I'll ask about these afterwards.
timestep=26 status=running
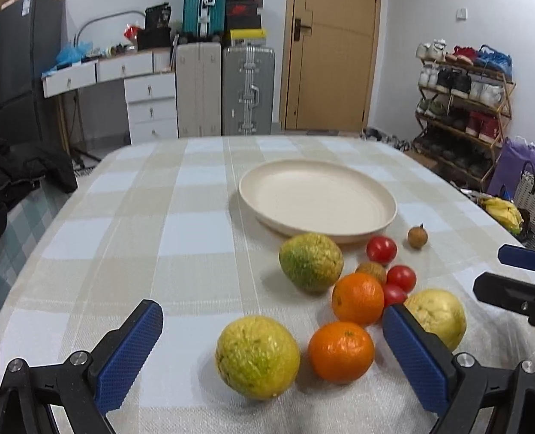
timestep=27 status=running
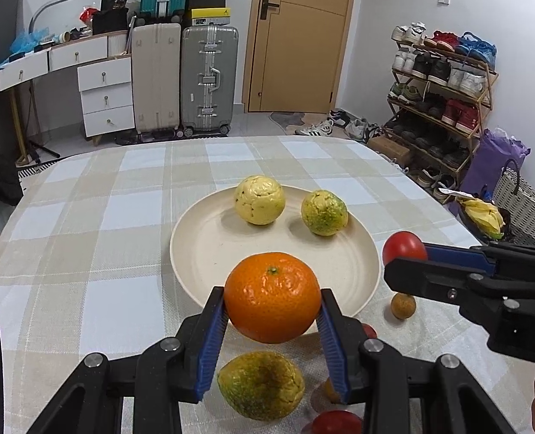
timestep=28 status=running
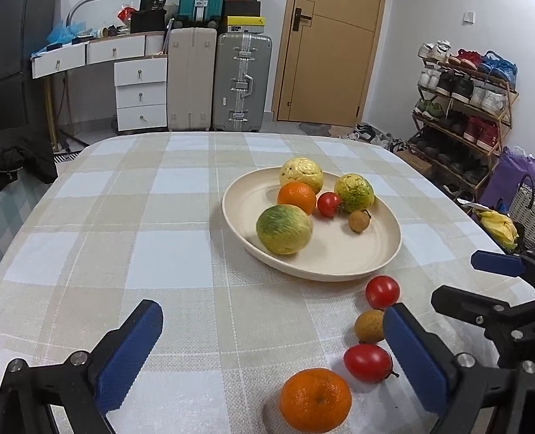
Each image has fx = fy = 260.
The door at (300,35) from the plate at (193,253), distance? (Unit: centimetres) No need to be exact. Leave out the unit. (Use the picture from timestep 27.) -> 230
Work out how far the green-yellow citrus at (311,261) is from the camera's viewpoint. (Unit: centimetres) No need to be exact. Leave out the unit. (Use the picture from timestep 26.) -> 19
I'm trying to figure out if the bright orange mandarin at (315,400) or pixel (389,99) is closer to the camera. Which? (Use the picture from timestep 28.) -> bright orange mandarin at (315,400)
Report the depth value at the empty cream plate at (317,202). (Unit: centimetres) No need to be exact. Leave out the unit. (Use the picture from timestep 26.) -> 34
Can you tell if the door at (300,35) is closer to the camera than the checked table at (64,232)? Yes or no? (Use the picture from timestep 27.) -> no
